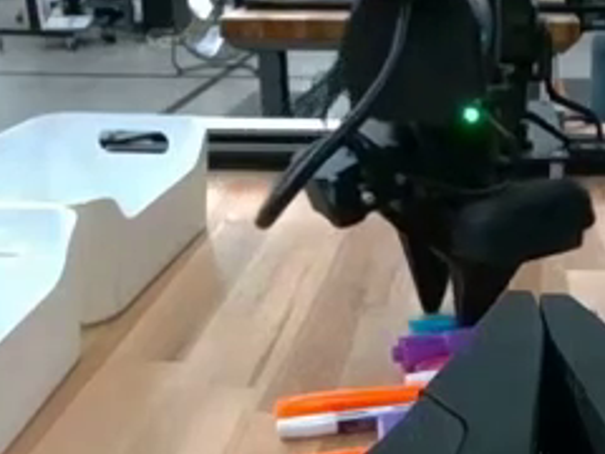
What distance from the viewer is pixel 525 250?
1.243 ft

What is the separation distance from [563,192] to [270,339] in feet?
0.66

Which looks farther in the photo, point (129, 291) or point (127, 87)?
point (127, 87)

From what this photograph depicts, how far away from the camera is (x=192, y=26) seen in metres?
4.99

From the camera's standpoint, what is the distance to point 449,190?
41.1 cm

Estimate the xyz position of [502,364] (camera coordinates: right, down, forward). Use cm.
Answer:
(2.0, 1.4, 8.1)

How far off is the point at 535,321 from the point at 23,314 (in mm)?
370

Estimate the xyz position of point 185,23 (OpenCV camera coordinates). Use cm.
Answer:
(-66.6, -120.1, 502.3)

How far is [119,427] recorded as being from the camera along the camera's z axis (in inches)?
17.05

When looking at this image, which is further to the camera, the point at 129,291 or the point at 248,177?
the point at 248,177

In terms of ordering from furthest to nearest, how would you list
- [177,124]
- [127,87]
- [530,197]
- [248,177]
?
[127,87]
[248,177]
[177,124]
[530,197]

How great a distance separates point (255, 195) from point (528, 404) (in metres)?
0.66

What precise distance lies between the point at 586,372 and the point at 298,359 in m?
0.40

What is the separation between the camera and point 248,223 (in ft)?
2.21

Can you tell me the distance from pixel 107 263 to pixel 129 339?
47 mm

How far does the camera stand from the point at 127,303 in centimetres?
55.3

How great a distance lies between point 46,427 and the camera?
17.32 inches

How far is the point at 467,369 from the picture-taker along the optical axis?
0.265 feet

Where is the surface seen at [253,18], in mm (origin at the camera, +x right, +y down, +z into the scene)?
(-96, -435, 1750)

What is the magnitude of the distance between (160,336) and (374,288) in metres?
0.14

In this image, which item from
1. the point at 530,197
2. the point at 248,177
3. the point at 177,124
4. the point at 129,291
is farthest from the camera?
the point at 248,177

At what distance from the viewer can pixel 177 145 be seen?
0.67 meters
